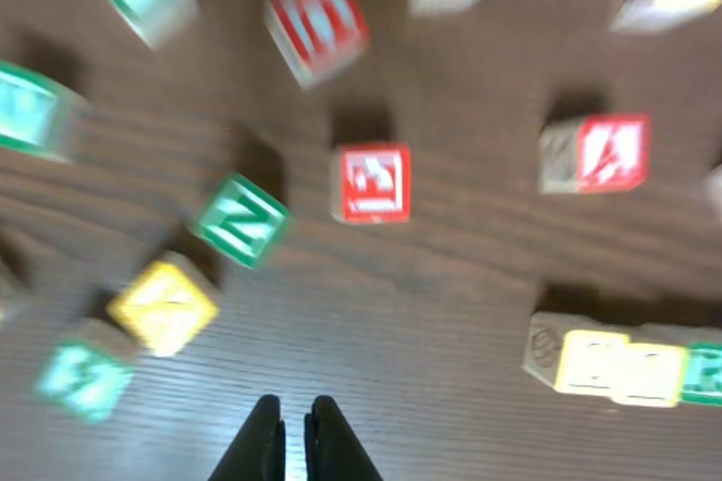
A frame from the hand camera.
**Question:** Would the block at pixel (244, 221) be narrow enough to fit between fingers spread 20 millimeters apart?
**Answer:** No.

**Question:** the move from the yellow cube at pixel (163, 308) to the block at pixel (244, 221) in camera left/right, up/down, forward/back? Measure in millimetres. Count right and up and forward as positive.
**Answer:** [+34, +36, -2]

